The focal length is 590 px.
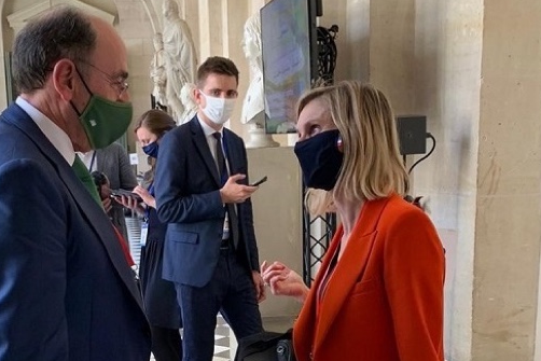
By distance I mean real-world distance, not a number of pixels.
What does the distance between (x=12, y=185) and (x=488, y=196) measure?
2.11 m

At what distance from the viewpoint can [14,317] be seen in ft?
3.45

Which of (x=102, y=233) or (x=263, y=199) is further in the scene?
(x=263, y=199)

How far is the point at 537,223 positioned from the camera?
2.67 metres

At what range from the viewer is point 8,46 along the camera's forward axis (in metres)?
16.5

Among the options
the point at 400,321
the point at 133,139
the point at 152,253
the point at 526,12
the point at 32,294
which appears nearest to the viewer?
the point at 32,294

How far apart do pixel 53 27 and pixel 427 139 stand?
6.75 ft

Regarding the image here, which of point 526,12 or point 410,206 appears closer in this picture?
point 410,206

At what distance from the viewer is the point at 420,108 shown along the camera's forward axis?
120 inches

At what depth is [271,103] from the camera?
167 inches

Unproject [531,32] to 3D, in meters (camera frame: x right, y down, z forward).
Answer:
(1.09, -0.62, 2.57)

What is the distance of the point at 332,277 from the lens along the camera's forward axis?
1.48 m

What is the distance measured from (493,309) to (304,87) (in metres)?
1.52

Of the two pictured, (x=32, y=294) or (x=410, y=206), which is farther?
(x=410, y=206)

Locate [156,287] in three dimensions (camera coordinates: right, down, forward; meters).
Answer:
(-0.61, 0.57, 3.10)

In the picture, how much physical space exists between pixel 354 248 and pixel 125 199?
7.97ft

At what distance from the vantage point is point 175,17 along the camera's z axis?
28.5 ft

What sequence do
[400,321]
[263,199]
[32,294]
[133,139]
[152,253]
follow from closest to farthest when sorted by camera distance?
1. [32,294]
2. [400,321]
3. [152,253]
4. [263,199]
5. [133,139]

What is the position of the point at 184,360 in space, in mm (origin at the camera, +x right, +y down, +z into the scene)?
(-411, 865, 2775)

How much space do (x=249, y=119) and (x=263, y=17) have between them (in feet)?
3.33

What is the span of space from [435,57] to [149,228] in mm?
1762

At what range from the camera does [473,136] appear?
8.58 feet

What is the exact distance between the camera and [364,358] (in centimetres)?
145
